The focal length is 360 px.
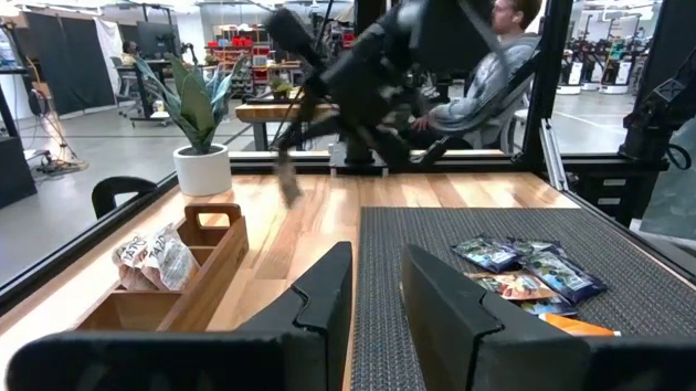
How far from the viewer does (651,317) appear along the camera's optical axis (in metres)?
0.33

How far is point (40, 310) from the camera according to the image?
0.37m

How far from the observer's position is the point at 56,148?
11.718ft

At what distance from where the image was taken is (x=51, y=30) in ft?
12.20

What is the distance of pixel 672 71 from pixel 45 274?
1114 millimetres

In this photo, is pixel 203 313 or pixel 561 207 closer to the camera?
pixel 203 313

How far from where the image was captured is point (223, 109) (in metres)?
0.64

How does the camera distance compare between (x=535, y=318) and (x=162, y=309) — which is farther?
(x=162, y=309)

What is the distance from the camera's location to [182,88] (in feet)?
1.92

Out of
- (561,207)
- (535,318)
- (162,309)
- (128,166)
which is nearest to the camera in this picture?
(535,318)

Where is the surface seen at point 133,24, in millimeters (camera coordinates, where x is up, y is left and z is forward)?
(1974, 2485, 4150)

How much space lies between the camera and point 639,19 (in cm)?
383.3

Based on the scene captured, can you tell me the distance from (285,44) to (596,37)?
4.93m

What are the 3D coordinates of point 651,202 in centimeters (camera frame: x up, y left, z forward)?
(-1.8, -74.7, 86.2)

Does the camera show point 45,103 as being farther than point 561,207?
Yes

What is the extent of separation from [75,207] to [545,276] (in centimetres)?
312.8

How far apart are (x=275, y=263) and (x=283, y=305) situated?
0.39m

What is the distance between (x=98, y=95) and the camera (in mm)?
4315

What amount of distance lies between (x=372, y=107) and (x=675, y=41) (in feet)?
2.54

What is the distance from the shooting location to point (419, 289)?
0.285ft

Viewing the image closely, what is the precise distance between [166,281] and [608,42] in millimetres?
5117

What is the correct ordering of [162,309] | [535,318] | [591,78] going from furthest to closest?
1. [591,78]
2. [162,309]
3. [535,318]

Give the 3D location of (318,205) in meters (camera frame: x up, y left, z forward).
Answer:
(-0.018, 0.049, 0.609)
